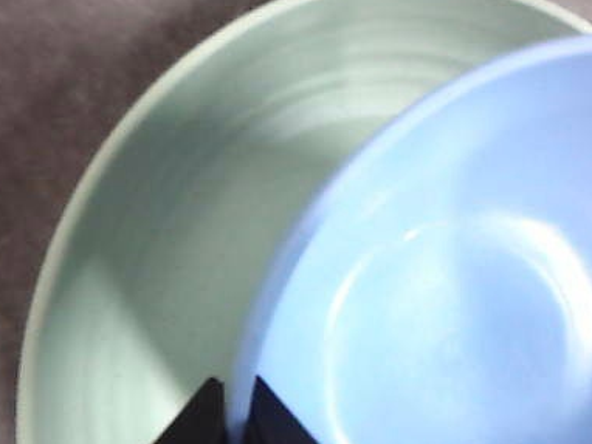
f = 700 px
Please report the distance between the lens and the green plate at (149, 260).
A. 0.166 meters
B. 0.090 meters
A
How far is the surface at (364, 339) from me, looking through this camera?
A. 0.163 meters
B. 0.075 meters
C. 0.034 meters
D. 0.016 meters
A
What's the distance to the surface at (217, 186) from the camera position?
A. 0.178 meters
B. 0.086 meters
A
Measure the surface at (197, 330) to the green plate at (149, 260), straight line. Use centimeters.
2.1 centimeters
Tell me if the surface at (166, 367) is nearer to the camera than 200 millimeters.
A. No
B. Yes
B
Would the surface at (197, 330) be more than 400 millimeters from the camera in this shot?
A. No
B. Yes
A
